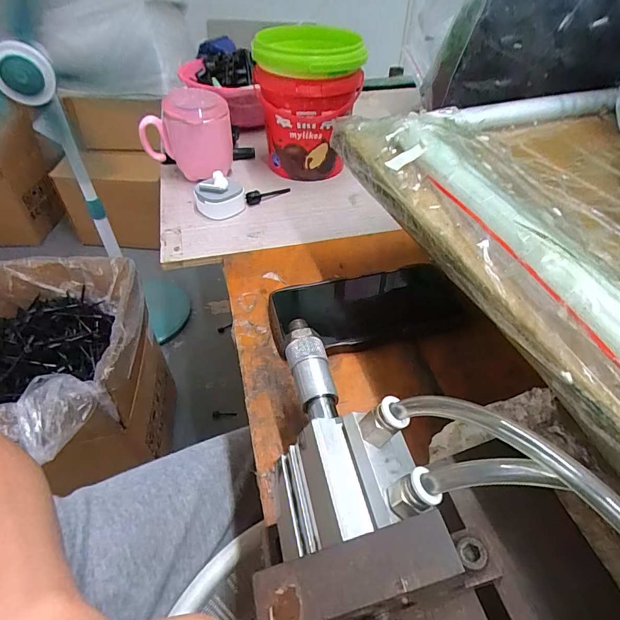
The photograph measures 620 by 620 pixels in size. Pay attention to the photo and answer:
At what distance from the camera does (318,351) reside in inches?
9.17

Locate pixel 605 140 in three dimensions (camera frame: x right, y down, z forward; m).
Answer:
(0.223, -0.128, 0.296)

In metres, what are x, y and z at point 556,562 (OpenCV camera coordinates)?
(0.107, 0.110, 0.170)

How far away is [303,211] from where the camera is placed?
0.481 metres

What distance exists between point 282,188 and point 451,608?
18.00 inches

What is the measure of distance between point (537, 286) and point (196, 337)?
121.3 centimetres

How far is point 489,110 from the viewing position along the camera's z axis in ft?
0.997

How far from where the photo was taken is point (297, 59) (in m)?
0.422

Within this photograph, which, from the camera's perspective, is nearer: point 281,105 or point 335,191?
point 281,105

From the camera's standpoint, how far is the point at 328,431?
0.175 m

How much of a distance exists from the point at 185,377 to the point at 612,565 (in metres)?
1.102

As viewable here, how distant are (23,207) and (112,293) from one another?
1083mm

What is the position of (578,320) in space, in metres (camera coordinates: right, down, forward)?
(0.102, 0.004, 0.149)

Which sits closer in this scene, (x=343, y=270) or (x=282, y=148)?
(x=343, y=270)

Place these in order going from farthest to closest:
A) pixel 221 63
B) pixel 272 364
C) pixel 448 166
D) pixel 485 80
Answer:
pixel 221 63
pixel 485 80
pixel 272 364
pixel 448 166

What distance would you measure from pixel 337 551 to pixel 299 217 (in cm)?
38.8

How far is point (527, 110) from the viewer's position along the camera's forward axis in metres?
0.311

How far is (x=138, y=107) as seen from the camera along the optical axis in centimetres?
130.7

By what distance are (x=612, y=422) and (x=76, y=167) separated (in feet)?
3.739

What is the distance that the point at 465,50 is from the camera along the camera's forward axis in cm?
36.4

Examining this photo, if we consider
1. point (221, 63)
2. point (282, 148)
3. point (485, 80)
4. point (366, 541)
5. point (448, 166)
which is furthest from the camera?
point (221, 63)

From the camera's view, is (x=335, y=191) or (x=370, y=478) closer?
(x=370, y=478)

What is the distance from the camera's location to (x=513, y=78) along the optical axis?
35.9cm
